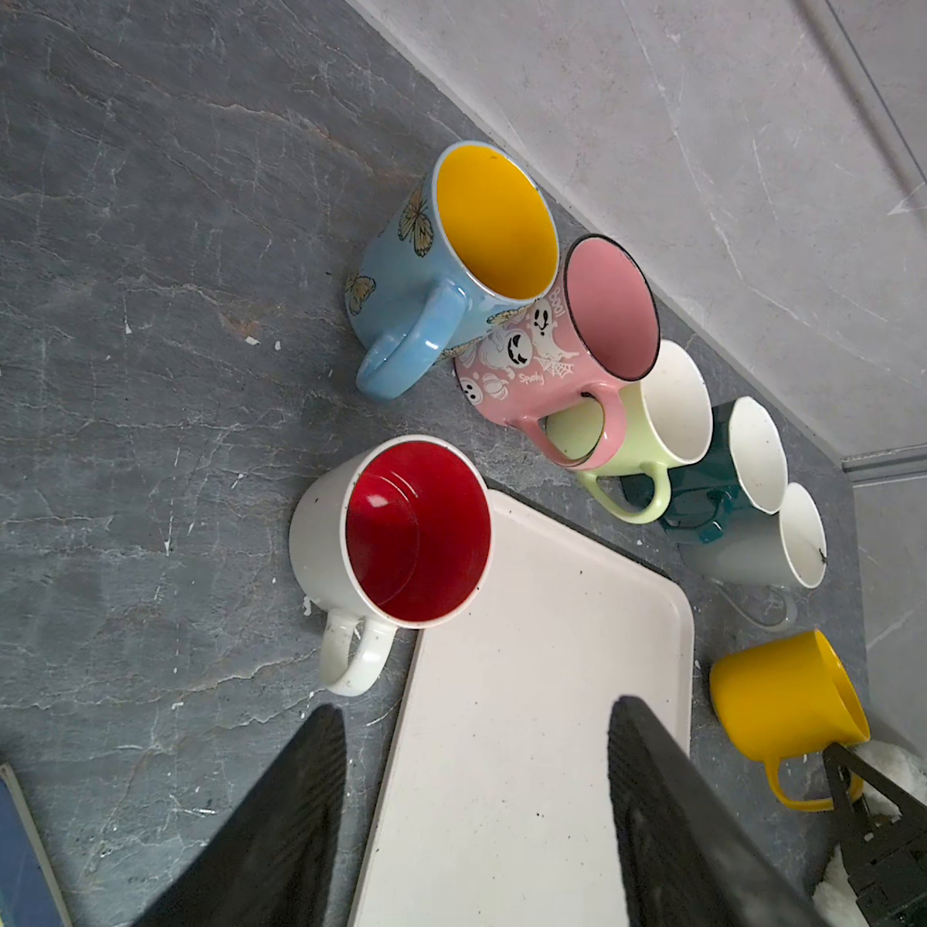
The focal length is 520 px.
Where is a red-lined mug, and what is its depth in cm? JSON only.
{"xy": [581, 342], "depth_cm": 28.8}
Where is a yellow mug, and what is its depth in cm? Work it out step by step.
Position in the image: (786, 703)
Opposite edges: (741, 751), (856, 693)
Apparent size = sqrt((856 - 741)^2 + (751 - 693)^2) = 129 px
True size: about 10.5 cm
Distance = focal length * true size / apparent size = 520 * 10.5 / 129 = 42.3 cm
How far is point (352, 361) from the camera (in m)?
0.33
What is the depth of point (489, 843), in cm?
31.3
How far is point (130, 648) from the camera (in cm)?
23.4
